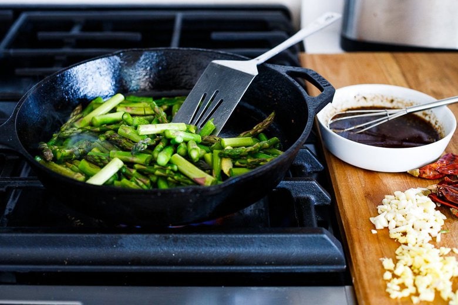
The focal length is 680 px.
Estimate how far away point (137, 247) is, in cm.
60.4
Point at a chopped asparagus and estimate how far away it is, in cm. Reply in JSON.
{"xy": [160, 128], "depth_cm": 69.9}
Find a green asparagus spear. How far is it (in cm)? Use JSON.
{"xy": [249, 149], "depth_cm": 68.3}
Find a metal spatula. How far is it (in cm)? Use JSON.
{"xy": [233, 81], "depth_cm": 74.4}
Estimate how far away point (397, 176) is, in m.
0.713
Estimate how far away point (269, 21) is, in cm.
98.3
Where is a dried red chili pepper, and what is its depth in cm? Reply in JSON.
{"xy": [441, 201], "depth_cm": 66.3}
